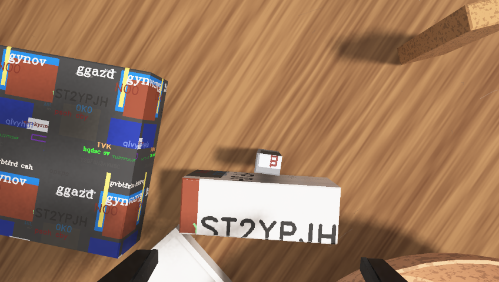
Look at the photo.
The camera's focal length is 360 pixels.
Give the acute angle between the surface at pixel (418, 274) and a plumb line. 38°
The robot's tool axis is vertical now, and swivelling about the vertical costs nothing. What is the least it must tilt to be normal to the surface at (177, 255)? 0°
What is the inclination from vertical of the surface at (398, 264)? 8°
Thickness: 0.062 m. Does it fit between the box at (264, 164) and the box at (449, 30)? Yes
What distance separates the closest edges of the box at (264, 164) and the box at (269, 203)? 0.005 m
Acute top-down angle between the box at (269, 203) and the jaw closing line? 2°
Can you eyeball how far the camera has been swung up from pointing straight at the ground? 3°
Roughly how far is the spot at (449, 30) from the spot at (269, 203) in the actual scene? 0.121 m
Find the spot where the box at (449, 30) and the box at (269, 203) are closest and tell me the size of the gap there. 0.086 m
